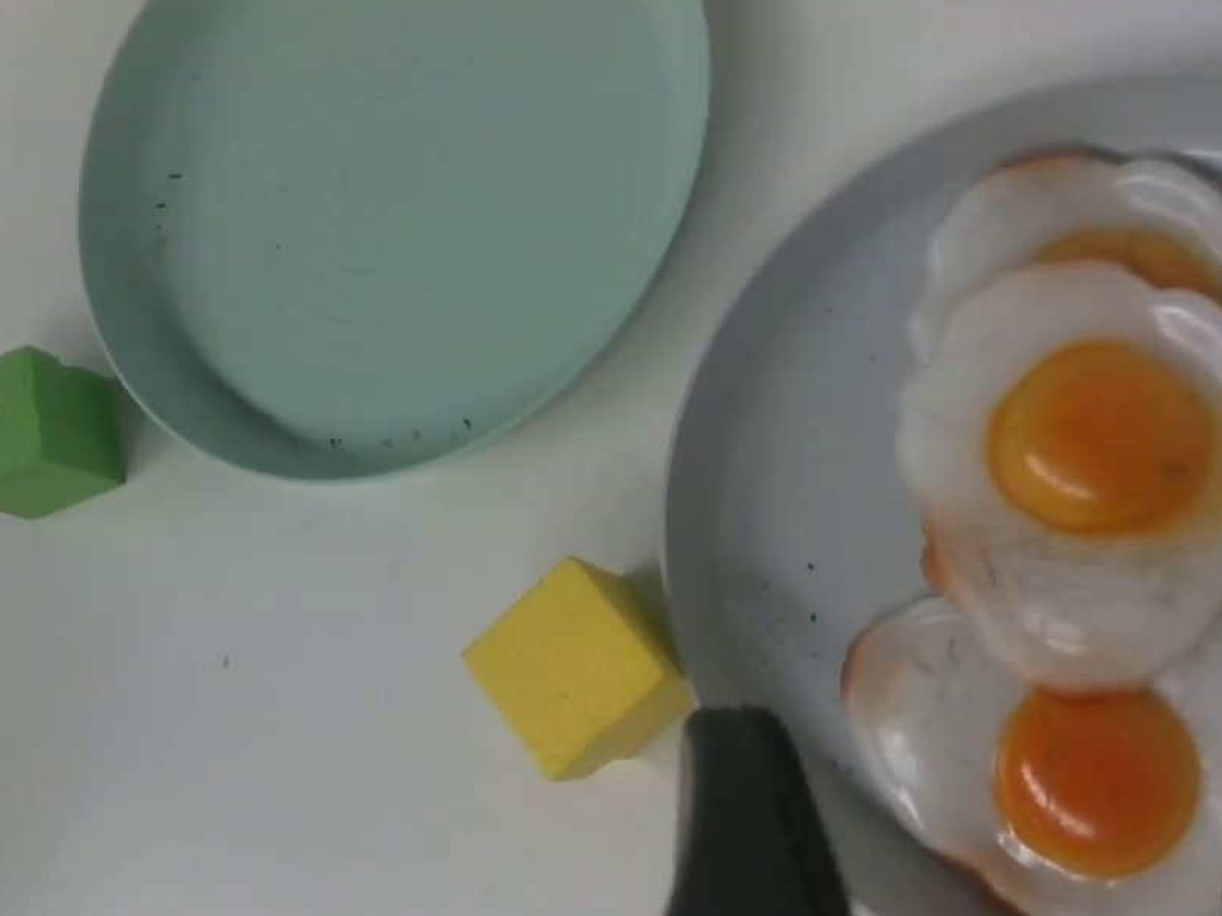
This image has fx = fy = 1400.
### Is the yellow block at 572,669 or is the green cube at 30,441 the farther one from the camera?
green cube

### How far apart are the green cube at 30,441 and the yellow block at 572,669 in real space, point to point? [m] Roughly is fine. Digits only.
0.17

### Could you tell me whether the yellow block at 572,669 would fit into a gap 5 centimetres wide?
yep

